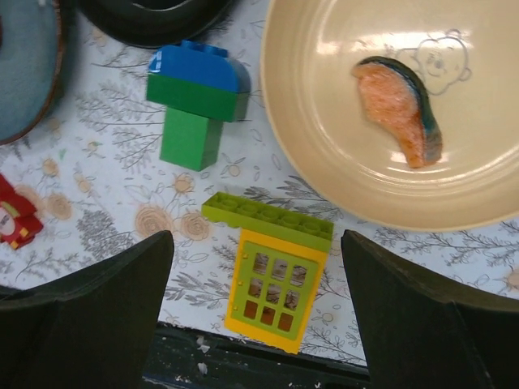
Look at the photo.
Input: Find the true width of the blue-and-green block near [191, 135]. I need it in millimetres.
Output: Best guess: 41 millimetres.
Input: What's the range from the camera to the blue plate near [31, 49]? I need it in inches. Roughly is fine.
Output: 10 inches or so.
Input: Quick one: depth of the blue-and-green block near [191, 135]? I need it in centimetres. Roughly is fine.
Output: I'd estimate 22 centimetres.
